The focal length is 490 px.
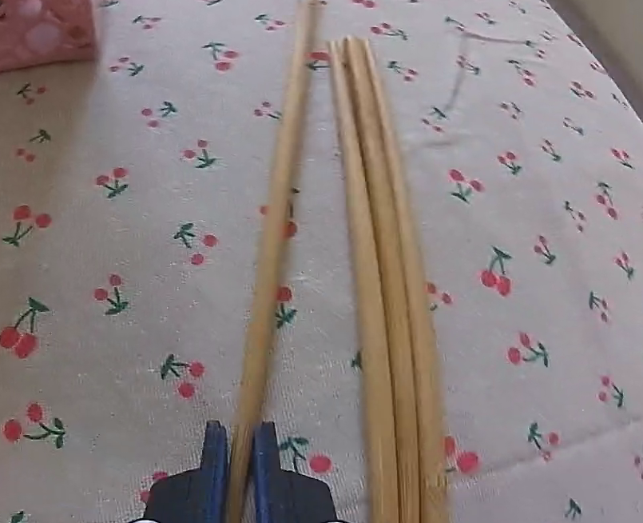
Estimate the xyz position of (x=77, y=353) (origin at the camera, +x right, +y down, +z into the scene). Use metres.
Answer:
(-0.066, 0.024, 0.120)

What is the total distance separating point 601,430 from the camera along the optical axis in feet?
0.476

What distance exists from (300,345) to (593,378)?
0.352 ft

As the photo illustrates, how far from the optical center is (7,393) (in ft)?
0.360

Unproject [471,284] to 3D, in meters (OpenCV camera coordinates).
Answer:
(0.050, 0.007, 0.158)

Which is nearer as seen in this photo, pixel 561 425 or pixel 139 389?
pixel 139 389

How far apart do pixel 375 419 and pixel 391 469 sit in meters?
0.014

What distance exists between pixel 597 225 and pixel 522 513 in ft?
0.407

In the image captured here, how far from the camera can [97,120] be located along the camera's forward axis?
0.158 metres

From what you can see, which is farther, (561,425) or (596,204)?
(596,204)

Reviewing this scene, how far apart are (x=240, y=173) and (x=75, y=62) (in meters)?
0.088

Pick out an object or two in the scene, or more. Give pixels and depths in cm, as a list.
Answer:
- single bamboo chopstick (279, 213): 15.4 cm

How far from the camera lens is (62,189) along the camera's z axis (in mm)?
142

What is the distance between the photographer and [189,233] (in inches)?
5.68

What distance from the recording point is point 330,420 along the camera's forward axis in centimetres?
12.8

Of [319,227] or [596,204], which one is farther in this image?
[596,204]

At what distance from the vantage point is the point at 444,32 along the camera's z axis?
0.227 meters

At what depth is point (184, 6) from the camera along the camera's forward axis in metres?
0.198
